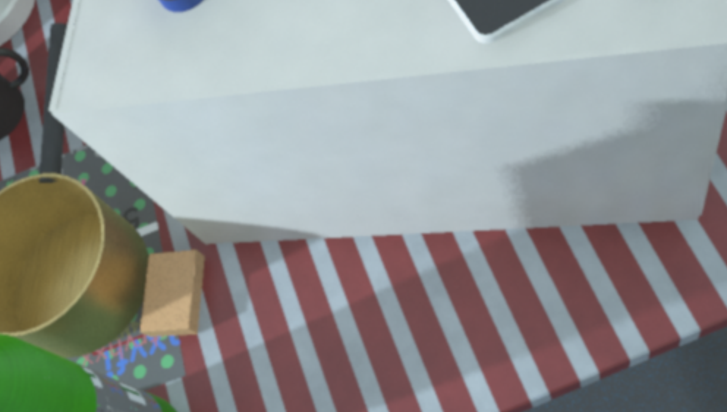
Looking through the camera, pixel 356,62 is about 58.1 cm away.
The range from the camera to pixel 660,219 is 75.7 cm.
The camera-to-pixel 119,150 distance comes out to 68.7 cm.
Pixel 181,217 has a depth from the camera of 81.5 cm.
